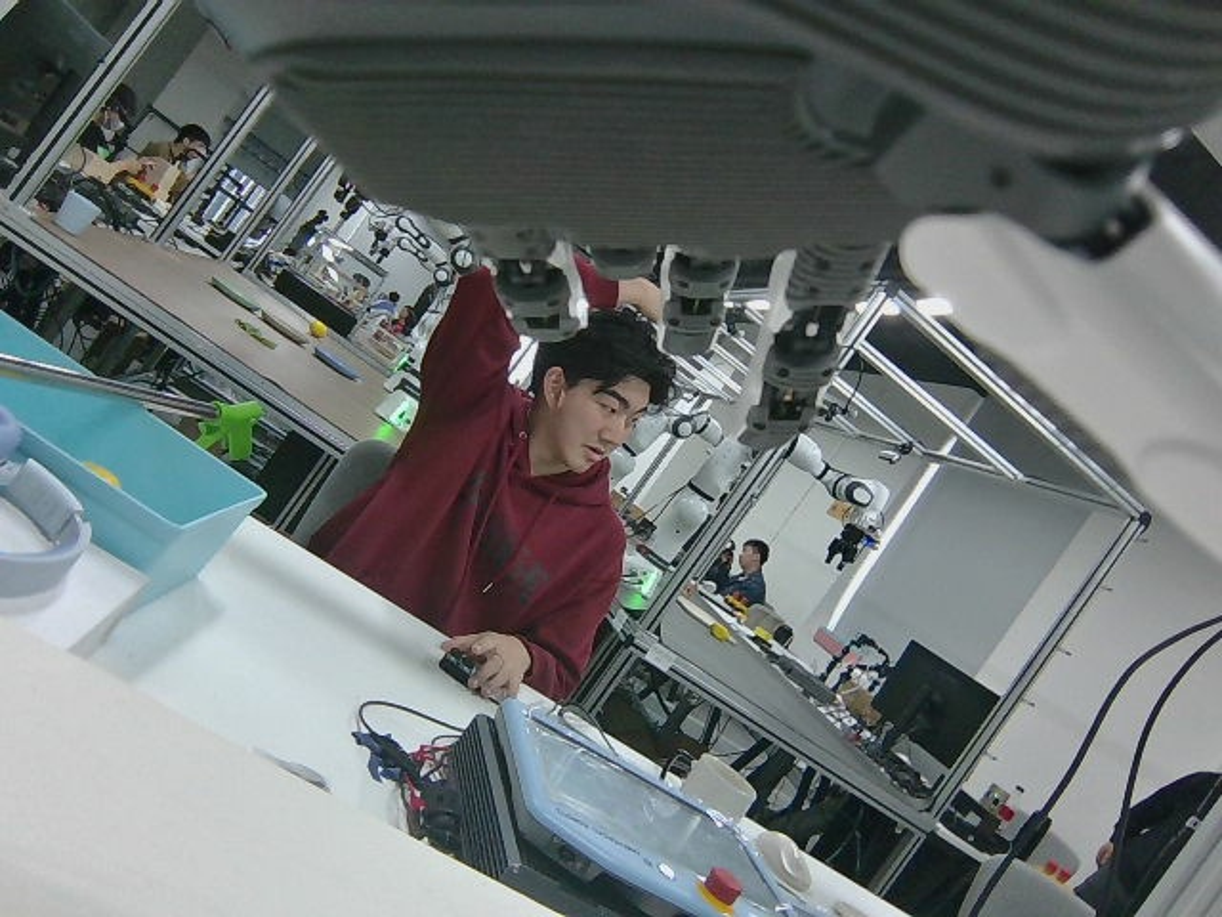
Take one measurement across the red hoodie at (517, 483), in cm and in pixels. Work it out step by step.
Physical size ≈ 39.4 cm
Opposite edges: (413, 424), (623, 544)
Size in pixels = √((623 - 413)² + (544 - 424)²) = 242 px
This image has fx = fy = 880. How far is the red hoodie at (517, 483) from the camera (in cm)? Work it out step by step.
Depth = focal length · physical size / size in pixels = 880 · 39.4 / 242 = 143.3 cm
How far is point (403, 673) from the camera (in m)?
0.997
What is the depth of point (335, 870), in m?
0.449
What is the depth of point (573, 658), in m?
1.408
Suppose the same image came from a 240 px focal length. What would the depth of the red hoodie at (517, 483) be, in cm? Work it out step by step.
Depth = focal length · physical size / size in pixels = 240 · 39.4 / 242 = 39.1 cm
